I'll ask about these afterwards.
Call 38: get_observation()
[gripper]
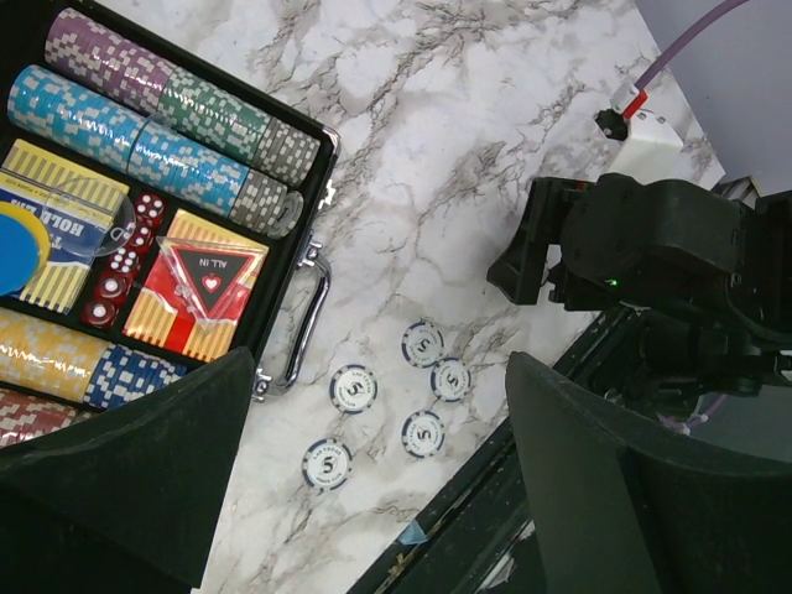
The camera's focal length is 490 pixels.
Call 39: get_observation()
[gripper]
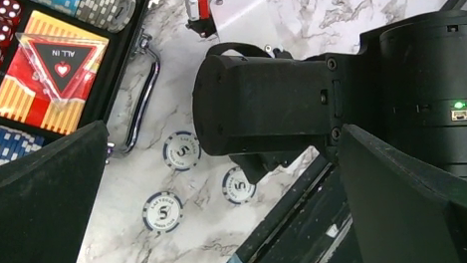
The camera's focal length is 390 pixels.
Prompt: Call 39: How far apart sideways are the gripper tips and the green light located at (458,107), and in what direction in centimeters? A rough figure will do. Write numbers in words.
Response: Right ten centimetres

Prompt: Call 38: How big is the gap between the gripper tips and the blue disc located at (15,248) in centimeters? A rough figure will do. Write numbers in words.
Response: Twenty-six centimetres

